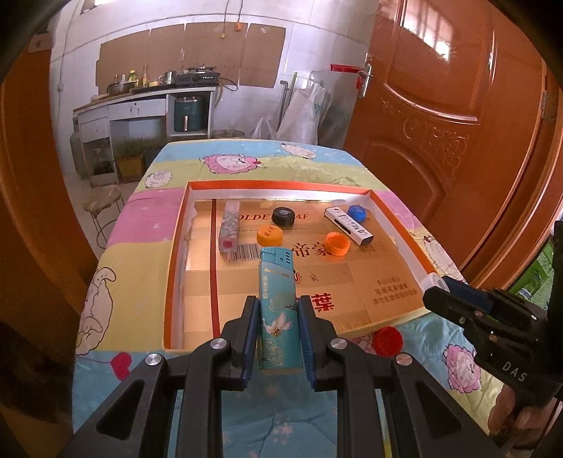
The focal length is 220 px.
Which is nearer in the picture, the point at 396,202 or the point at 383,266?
the point at 383,266

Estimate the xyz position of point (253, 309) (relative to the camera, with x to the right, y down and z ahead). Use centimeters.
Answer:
(-1.3, 3.3, 10.9)

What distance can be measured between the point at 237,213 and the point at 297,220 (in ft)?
0.28

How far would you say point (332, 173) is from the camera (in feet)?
1.47

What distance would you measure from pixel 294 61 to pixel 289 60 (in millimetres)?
49

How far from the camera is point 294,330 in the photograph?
11.1 centimetres

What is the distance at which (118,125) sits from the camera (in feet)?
3.80

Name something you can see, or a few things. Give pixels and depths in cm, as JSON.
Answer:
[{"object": "lighter", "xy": [278, 303], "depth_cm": 11.9}]

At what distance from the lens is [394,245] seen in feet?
0.94

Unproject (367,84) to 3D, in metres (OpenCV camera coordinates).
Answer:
(0.410, -0.752, 0.733)

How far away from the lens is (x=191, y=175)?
13.80 inches

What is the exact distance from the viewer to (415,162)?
23.80 inches

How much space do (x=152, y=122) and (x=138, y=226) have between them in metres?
1.74

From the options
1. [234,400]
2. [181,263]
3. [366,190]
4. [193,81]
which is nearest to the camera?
[234,400]

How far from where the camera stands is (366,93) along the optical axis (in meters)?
0.77

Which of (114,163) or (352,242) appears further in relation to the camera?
(114,163)

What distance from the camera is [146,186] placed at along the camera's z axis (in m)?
0.31

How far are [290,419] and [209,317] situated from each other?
4.28 inches
